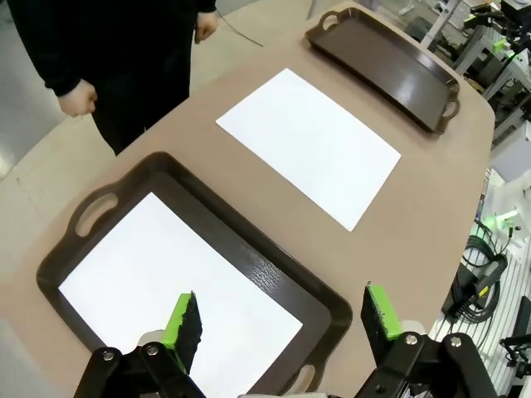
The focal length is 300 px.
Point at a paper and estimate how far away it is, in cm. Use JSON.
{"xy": [294, 128], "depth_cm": 53.5}
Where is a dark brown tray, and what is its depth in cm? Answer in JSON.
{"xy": [357, 41], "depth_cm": 67.7}
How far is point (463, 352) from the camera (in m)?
0.079
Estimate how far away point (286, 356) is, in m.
0.384
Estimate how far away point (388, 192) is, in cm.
52.0
